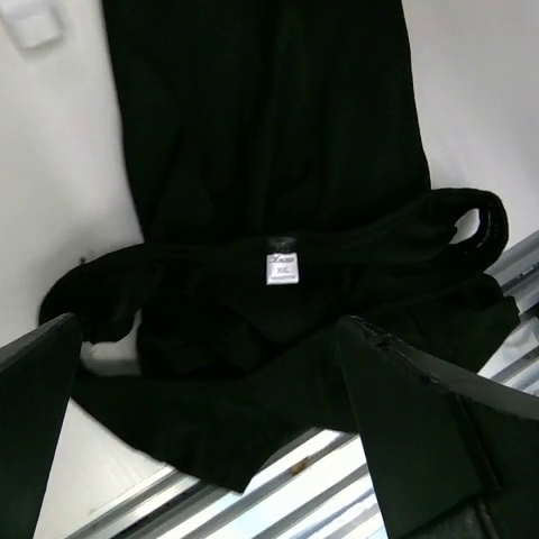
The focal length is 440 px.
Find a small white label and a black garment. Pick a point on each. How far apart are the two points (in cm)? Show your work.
Small white label: at (281, 264), depth ≈ 26.8 cm
Black garment: at (268, 111), depth ≈ 27.0 cm
Difference in the image plane ≈ 9.5 cm
Depth difference = 27.0 - 26.8 = 0.2 cm
Distance = sqrt(difference in the image plane^2 + depth difference^2) = sqrt(9.5^2 + 0.2^2) = 9.5 cm
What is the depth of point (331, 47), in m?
0.280
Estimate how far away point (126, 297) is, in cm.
25.8
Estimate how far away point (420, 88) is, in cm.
31.4
